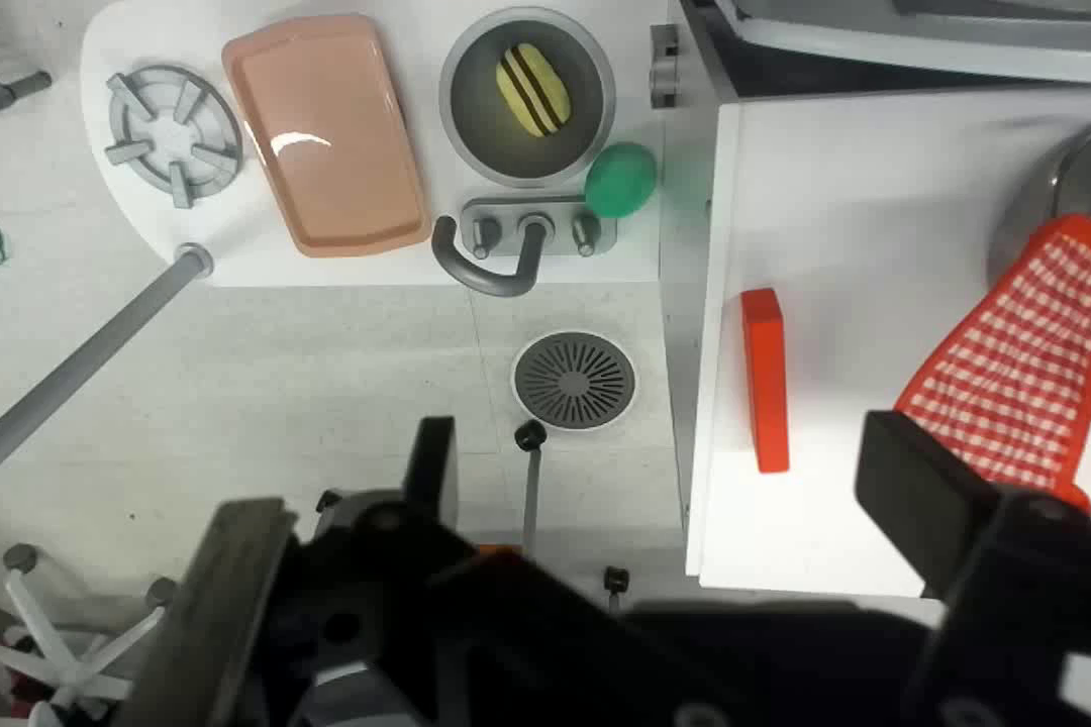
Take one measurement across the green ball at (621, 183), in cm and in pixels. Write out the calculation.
Physical size ≈ 6.6 cm
Edges: (621, 143), (621, 216)
Size in pixels = 216 - 143 = 73 px
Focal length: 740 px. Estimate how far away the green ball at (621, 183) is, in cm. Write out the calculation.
Distance from the camera = focal length * physical size / size in pixels = 740 * 6.6 / 73 = 66.9 cm
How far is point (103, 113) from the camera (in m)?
0.735
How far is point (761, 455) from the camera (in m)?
0.367
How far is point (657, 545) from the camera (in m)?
1.628
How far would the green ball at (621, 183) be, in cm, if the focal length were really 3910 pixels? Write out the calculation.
Distance from the camera = focal length * physical size / size in pixels = 3910 * 6.6 / 73 = 353.5 cm
